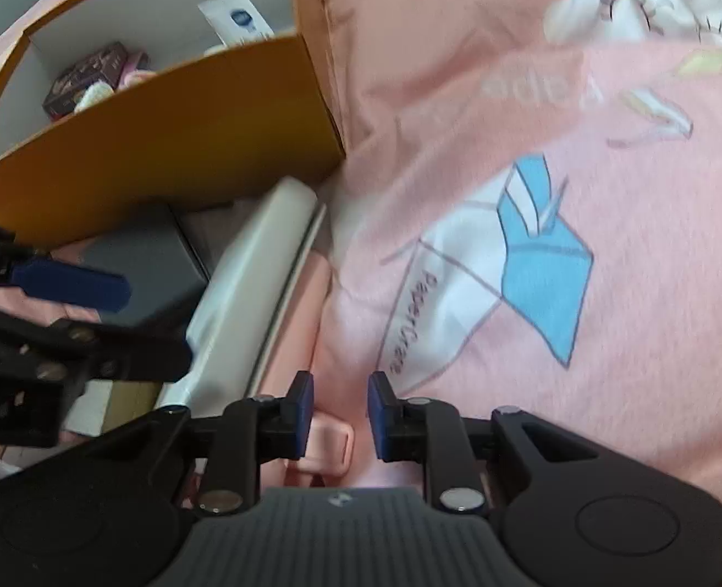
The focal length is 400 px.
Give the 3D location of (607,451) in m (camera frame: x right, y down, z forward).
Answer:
(0.048, 0.030, 0.065)

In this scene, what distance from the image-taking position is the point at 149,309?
213 mm

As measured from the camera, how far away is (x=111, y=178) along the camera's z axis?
0.693 feet

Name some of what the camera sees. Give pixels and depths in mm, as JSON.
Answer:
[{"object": "white box", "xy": [251, 265], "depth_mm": 185}]

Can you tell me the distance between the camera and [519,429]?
0.08 m

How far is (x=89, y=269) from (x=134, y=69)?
0.28 m

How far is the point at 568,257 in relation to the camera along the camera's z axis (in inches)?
4.79

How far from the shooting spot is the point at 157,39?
318 mm

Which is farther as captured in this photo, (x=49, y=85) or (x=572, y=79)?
(x=49, y=85)

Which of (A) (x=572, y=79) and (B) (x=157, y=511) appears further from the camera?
(A) (x=572, y=79)

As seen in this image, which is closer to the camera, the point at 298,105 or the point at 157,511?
the point at 157,511

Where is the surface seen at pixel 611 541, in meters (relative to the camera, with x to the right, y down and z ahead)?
(0.037, 0.036, 0.043)

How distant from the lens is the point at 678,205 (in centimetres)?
9.4

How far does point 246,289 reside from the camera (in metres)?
0.18

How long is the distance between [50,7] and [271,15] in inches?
24.54

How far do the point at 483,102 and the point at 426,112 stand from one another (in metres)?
0.03

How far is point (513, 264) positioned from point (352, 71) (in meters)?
0.19

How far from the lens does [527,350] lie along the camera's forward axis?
12.3cm
